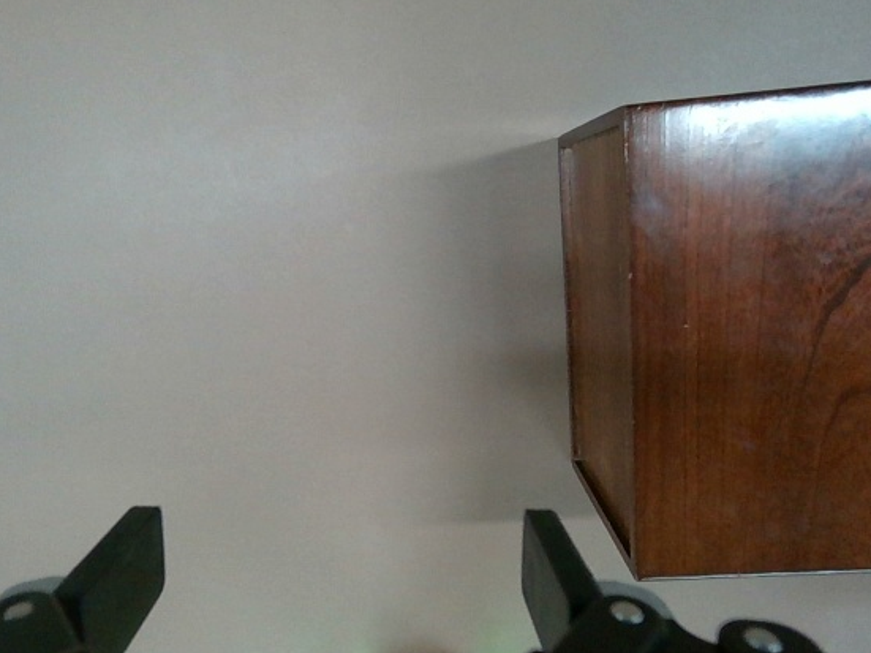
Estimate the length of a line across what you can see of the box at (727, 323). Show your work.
Actual span ~ 33.7 cm
Edges: (719, 97), (737, 572)
Span in pixels = sqrt((737 - 719)**2 + (572 - 97)**2) = 475 px
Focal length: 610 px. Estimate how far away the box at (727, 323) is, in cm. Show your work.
Distance = focal length * actual span / span in pixels = 610 * 33.7 / 475 = 43.3 cm
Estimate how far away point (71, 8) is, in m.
0.616
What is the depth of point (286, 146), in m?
0.624
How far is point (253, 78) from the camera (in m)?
0.615
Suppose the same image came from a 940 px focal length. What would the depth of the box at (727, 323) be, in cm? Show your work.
Distance = focal length * actual span / span in pixels = 940 * 33.7 / 475 = 66.7 cm
